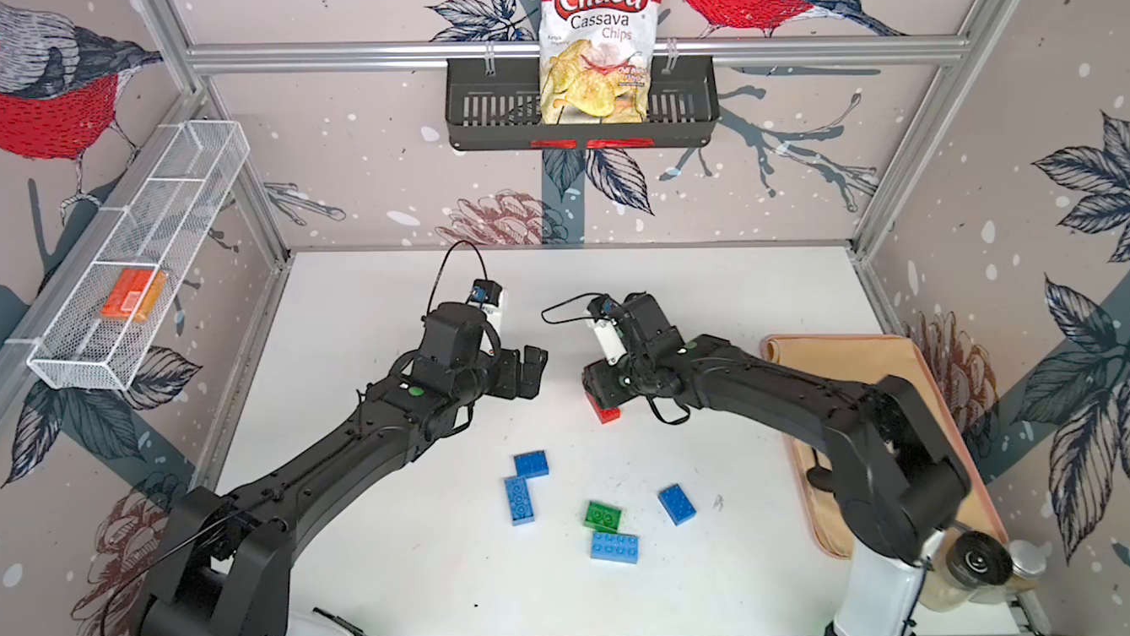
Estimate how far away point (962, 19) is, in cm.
93.0
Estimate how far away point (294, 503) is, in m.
0.47
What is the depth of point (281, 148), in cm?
110.0
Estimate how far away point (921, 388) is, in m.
1.01
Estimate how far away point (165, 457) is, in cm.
91.9
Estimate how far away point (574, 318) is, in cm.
81.8
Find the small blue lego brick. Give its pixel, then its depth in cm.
(532, 464), 91.5 cm
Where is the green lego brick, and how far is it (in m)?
(603, 518), 0.875 m
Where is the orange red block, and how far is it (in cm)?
(132, 296), 72.4 cm
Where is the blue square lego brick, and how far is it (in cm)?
(672, 499), 88.5 cm
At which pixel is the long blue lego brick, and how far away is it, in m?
(521, 512), 0.880 m
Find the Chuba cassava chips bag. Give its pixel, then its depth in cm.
(598, 0), 86.6 cm
